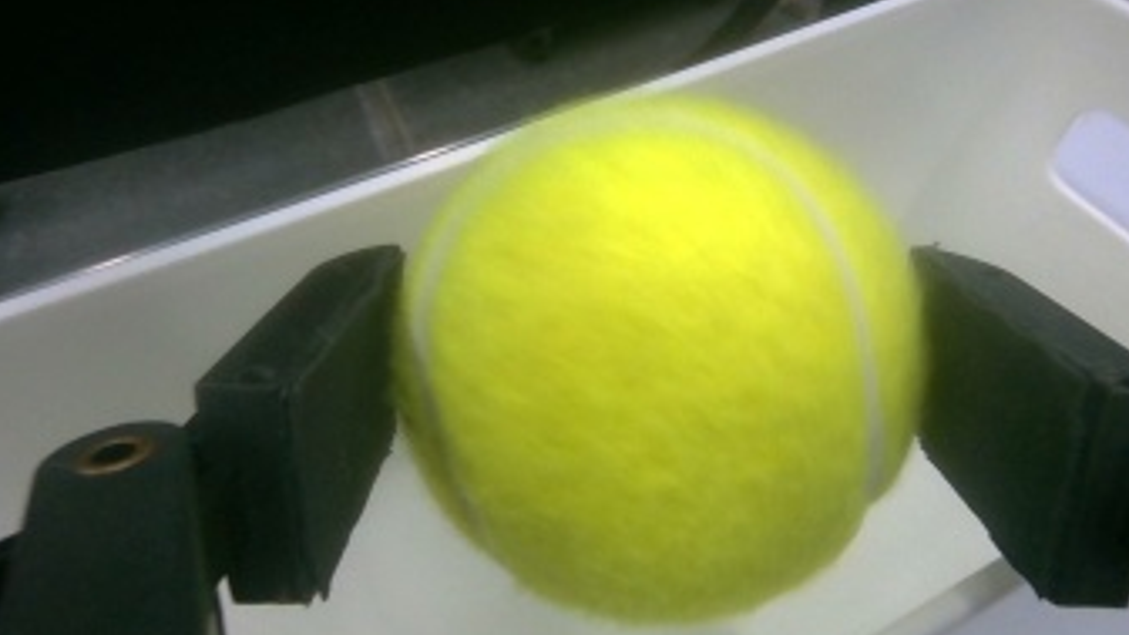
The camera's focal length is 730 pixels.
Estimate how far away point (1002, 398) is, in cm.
7.7
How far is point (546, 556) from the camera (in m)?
0.08
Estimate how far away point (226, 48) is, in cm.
104.0
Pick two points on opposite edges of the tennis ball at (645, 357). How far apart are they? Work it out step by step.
Actual size ≈ 5.8 cm
Edge pixels: (398, 357), (918, 357)
Apparent size = 918 − 398 = 520 px
